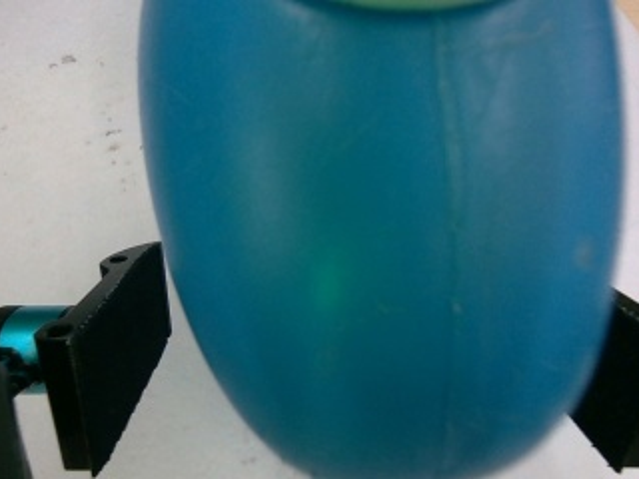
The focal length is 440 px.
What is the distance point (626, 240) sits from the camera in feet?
0.723

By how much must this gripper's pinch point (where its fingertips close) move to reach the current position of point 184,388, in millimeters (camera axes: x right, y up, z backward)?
(-58, -57, -69)

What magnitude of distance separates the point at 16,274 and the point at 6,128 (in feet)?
0.295

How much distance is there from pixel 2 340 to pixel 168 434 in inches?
4.79

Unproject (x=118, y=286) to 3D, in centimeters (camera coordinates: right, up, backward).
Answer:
(-3.8, -0.9, -8.0)

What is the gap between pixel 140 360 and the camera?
8.7 cm

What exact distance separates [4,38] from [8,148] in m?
0.085

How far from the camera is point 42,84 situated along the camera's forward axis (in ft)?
0.792

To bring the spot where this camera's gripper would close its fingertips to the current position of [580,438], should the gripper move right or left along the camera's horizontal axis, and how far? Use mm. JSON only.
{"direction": "right", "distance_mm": 105}

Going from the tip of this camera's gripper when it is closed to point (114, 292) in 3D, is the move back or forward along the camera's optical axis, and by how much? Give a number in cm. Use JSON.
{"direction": "back", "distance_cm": 3.4}

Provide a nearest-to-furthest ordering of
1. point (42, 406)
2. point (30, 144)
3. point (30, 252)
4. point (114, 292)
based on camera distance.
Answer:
point (114, 292)
point (42, 406)
point (30, 252)
point (30, 144)

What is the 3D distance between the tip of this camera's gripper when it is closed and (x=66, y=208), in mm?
164

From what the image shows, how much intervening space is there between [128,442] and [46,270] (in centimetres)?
9.0

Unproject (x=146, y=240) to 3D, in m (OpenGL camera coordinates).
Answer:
(-0.084, 0.000, -0.206)

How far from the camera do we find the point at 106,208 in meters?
0.213

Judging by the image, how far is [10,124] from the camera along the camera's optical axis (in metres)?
0.230

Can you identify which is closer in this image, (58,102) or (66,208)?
(66,208)

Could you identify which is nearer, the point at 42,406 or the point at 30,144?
the point at 42,406

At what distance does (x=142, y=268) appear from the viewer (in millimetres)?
91

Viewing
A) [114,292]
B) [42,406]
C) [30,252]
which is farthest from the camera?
[30,252]

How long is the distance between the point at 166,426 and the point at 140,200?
109 mm

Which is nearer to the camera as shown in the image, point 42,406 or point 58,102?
point 42,406

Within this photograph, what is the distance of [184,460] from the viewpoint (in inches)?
6.71

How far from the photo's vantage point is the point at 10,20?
0.260 m

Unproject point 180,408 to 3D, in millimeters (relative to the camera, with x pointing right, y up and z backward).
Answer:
(-58, -71, -178)

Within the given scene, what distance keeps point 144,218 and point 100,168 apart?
40 millimetres

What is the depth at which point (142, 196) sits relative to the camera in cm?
21.6
